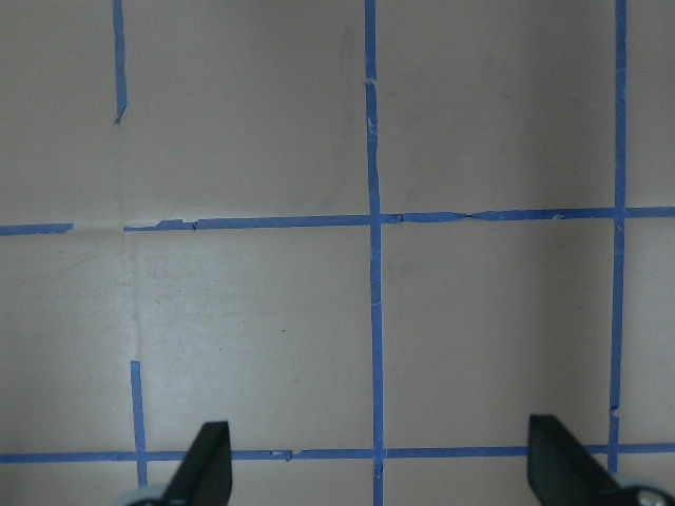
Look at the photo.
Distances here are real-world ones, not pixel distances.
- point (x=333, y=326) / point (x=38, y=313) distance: 11.9 in.
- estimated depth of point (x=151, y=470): 20.1 in.
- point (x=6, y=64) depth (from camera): 18.9 in.
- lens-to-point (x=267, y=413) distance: 19.8 in.
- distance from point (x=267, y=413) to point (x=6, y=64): 17.1 in.
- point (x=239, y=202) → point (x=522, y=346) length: 12.5 in.
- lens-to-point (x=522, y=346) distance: 19.3 in.
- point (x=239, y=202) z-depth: 19.1 in.
